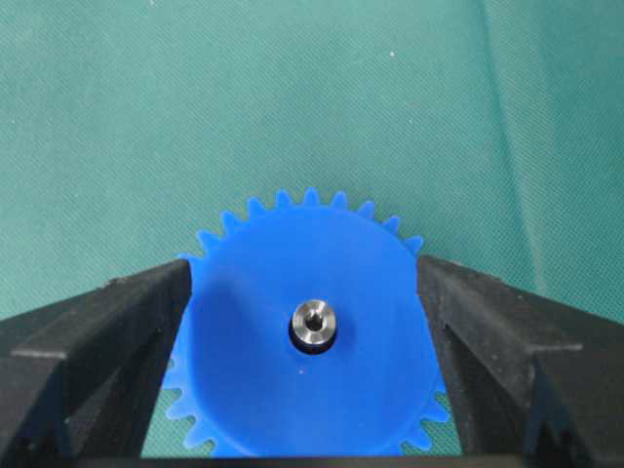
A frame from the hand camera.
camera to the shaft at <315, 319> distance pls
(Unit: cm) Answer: 17.3 cm
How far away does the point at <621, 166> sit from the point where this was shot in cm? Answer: 23.4 cm
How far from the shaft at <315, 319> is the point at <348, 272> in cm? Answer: 1.7 cm
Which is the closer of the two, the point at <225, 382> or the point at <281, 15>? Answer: the point at <225, 382>
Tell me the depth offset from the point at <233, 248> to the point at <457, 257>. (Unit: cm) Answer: 3.8 cm
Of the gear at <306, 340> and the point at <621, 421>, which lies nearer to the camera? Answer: the point at <621, 421>
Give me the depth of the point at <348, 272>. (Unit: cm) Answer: 18.0 cm
